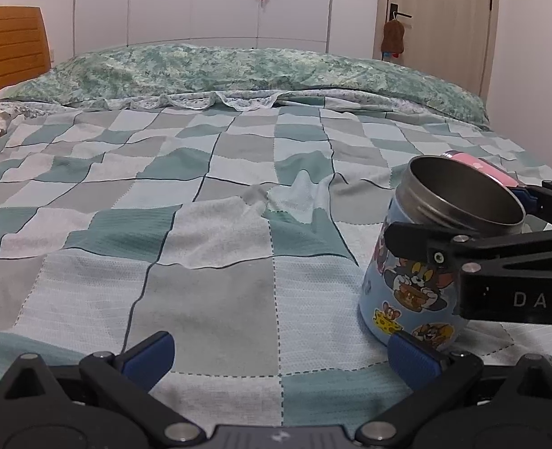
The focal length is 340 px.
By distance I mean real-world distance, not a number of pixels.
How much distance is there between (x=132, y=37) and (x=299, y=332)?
2.281 metres

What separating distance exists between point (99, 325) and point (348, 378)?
16.5 cm

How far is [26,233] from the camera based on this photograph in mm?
291

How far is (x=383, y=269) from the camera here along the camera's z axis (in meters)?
0.180

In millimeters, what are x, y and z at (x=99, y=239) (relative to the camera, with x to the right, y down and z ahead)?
(-155, 11, 267)

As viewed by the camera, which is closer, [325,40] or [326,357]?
[326,357]

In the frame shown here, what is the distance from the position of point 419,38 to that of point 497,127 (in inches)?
32.74

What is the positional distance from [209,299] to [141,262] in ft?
0.230

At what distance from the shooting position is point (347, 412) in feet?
0.501

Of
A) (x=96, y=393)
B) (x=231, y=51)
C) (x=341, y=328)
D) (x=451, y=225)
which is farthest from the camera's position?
(x=231, y=51)

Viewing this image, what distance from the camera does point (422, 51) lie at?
186.8cm

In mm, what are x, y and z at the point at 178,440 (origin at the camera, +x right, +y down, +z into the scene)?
(-20, 42, 55)

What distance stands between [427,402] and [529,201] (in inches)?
7.21

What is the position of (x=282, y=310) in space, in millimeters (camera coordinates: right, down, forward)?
(4, 57, 220)

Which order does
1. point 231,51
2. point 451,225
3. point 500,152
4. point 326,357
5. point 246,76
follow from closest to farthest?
point 451,225
point 326,357
point 500,152
point 246,76
point 231,51

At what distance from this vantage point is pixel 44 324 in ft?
0.630

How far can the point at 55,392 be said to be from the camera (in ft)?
0.206

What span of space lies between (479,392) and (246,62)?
42.05 inches

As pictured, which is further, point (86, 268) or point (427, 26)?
point (427, 26)

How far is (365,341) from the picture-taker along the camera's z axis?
0.202 m

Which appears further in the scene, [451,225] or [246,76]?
[246,76]

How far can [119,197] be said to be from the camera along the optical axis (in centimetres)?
38.7

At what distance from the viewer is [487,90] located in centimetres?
196.1
